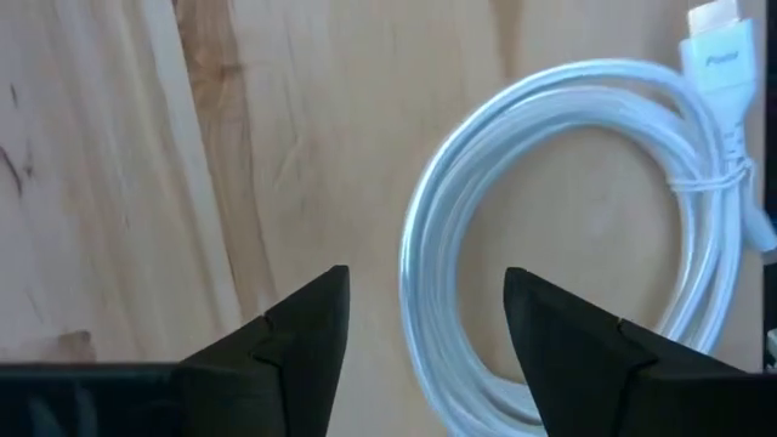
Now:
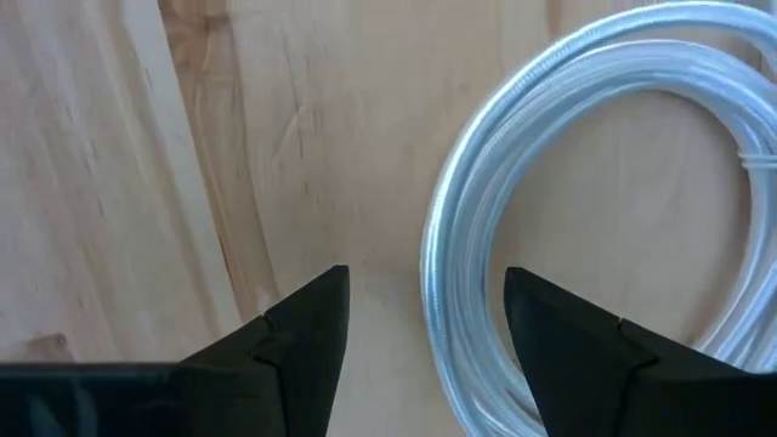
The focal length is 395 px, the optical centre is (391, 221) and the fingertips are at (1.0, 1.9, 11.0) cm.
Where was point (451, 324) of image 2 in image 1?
[424, 324]
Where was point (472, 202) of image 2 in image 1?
[442, 215]
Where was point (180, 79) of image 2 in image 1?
[198, 115]
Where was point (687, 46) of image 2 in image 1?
[613, 92]
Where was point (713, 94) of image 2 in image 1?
[638, 130]
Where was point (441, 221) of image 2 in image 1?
[412, 232]
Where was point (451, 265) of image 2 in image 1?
[422, 269]
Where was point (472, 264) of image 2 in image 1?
[442, 271]
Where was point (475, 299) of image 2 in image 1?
[444, 302]
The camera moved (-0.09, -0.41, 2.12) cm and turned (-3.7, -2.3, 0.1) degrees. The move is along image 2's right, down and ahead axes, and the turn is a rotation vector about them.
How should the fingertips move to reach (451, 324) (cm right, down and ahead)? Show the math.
In image 1: (424, 324)
Lens distortion: small
With the camera's turn undone = (424, 324) rotated by (3.7, 2.3, -0.1) degrees = (440, 297)
Shift in y = 297 - 324 = -27 px
Pixels from centre = 297 - 221 = 76 px
Depth = (focal length * move down - pixels from centre * move ahead) / shift = (395 * (-0.41) - 76 * 2.12) / (-27) = (-161.95 - 161.12) / (-27) = -323.07 / (-27) = 12.0 cm
Right of the camera = (x - centre x) * depth / focal length = (451 - 391) * 12.0 / 395 = 1.8 cm
Down from the camera = (y - centre y) * depth / focal length = (324 - 221) * 12.0 / 395 = 3.1 cm
Offset = (right, down, depth) - fingertips = (1.8, 3.1, 12.0) - (1.0, 1.9, 11.0) = (0.8, 1.2, 1.0) cm
Between the fingers? maybe
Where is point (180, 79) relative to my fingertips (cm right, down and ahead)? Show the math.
In image 1: (198, 115)
Lens distortion: small
With the camera's turn undone = (198, 115) rotated by (3.7, 2.3, -0.1) degrees = (214, 90)
Shift in x = 214 - 180 = 34 px
Pixels from centre = 214 - 391 = -177 px
Depth = (focal length * move right - pixels from centre * move ahead) / shift = (395 * (-0.09) - (-177) * 2.12) / 34 = (-35.55 - (-375.24)) / 34 = 339.69 / 34 = 10.0 cm
Right of the camera = (x - centre x) * depth / focal length = (180 - 391) * 10.0 / 395 = -5.3 cm
Down from the camera = (y - centre y) * depth / focal length = (79 - 221) * 10.0 / 395 = -3.6 cm
Offset = (right, down, depth) - fingertips = (-5.3, -3.6, 10.0) - (1.0, 1.9, 11.0) = (-6.3, -5.5, -1.0) cm
Between the fingers? no
